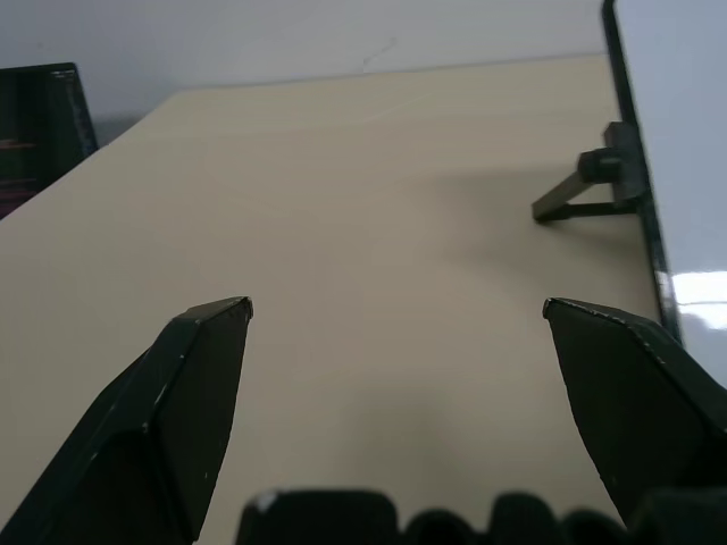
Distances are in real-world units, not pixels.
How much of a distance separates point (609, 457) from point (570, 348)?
23mm

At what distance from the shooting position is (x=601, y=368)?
81 millimetres

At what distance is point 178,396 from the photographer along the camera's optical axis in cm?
6.5

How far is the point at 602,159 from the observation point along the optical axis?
0.203 meters

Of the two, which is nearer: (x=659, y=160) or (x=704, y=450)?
(x=704, y=450)

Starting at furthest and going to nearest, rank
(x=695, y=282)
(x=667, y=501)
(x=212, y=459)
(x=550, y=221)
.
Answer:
(x=550, y=221) → (x=695, y=282) → (x=212, y=459) → (x=667, y=501)

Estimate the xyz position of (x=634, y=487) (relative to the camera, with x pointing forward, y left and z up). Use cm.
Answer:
(7.1, -4.4, -3.5)

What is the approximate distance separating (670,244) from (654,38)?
0.314 ft

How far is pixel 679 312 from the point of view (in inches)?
6.59

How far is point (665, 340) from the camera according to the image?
0.234 ft

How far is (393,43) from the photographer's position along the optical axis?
1.990ft

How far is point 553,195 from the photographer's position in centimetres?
25.4

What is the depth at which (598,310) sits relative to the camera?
0.084 metres

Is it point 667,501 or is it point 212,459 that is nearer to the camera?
point 667,501

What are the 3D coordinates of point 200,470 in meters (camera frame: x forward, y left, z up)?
(0.072, 0.026, -0.032)

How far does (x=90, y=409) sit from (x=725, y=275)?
204mm

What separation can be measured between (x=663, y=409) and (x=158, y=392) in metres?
0.073

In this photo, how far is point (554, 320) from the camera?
0.101 meters

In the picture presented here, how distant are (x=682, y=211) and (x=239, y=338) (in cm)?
17.7

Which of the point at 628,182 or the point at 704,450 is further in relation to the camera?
the point at 628,182

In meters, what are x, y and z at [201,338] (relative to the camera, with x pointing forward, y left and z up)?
(0.074, 0.027, -0.011)

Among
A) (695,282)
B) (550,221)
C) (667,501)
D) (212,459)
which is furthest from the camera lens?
(550,221)
